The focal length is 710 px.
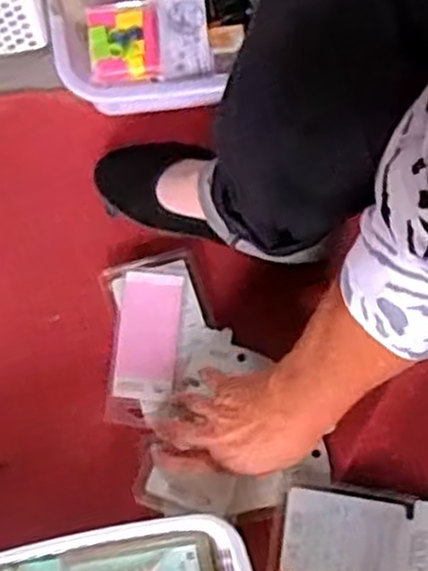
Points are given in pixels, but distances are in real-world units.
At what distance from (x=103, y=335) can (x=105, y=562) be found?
0.672ft

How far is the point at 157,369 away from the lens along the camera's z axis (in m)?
0.629

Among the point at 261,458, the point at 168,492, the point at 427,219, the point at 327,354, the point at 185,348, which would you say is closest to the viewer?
the point at 427,219

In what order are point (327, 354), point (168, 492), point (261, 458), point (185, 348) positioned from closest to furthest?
point (327, 354) < point (261, 458) < point (168, 492) < point (185, 348)

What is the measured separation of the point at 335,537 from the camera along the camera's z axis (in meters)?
0.585

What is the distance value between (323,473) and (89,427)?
8.18 inches

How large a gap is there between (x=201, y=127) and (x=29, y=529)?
1.323 ft

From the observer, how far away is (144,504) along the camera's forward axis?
0.592 m

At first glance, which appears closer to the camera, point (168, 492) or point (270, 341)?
point (168, 492)

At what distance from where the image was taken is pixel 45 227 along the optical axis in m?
0.684

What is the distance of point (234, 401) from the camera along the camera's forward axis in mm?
537

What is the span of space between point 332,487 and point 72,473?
0.225 meters

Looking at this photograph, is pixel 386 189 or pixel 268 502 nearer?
pixel 386 189

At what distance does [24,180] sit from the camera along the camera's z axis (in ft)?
2.295

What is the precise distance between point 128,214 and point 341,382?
314mm

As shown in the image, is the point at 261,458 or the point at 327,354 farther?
the point at 261,458

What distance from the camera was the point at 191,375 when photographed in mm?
627

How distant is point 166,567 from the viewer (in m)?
0.523

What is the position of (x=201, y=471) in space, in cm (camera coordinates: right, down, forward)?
(-1.0, 15.0, 56.4)

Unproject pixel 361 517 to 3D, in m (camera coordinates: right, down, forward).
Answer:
(0.122, 0.193, 0.591)

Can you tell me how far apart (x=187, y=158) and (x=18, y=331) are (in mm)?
224

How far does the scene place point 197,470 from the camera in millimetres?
565

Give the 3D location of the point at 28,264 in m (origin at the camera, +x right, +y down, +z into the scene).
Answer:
(-0.178, -0.020, 0.670)
